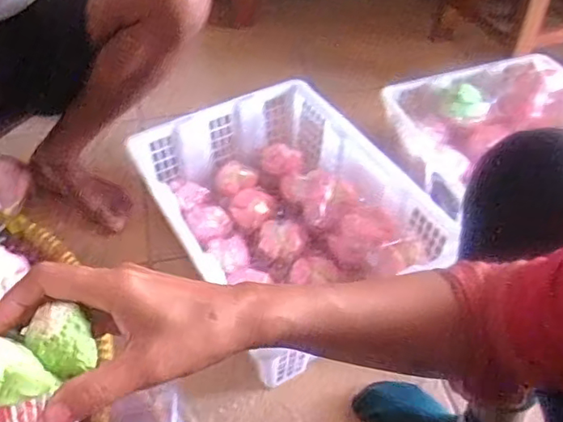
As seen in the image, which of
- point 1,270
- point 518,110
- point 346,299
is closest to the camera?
point 346,299

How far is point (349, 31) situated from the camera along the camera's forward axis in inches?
68.75

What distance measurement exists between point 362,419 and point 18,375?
1.974 ft

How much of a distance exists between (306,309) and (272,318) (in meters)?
0.027

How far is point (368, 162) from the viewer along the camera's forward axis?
0.906 metres

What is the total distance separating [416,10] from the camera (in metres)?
1.673

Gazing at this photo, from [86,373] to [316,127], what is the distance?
0.831 meters

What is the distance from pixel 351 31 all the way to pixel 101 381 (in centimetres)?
162.6

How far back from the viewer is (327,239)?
943mm

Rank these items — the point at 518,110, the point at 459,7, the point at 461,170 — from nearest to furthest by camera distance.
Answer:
the point at 461,170 < the point at 518,110 < the point at 459,7

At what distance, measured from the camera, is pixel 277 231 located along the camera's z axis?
3.128 feet

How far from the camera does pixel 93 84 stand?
0.954 m

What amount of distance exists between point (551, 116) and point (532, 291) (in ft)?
2.343

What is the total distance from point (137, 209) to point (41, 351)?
2.422 ft

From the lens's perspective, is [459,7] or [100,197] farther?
[459,7]

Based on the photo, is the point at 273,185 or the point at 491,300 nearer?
the point at 491,300

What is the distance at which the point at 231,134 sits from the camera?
1.037 m

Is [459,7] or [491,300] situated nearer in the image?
[491,300]

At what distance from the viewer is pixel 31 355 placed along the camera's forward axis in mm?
291

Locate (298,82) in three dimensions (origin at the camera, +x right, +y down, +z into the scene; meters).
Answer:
(0.030, -0.235, 1.030)

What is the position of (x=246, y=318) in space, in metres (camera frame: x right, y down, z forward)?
(-0.021, 0.062, 0.326)

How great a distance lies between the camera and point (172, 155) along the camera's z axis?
3.272 ft

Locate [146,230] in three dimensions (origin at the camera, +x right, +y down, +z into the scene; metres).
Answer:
(-0.244, 0.036, 1.008)
